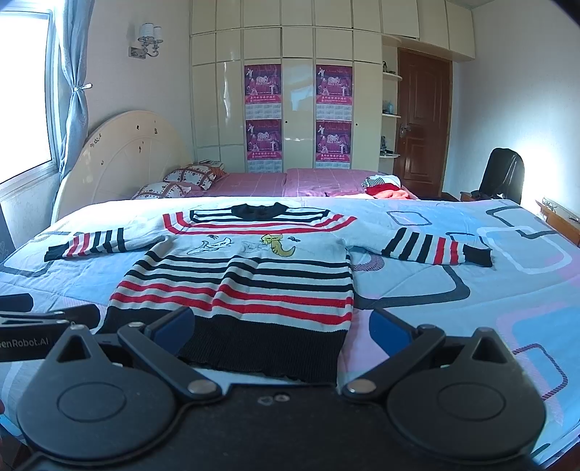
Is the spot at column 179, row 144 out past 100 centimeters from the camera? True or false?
true
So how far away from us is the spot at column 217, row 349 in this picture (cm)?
32.6 centimeters
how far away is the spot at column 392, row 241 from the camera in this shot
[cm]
57.4 centimeters
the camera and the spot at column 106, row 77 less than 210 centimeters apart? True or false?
true
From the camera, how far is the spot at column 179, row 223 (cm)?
68.5 centimeters
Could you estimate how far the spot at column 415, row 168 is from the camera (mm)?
3349 millimeters
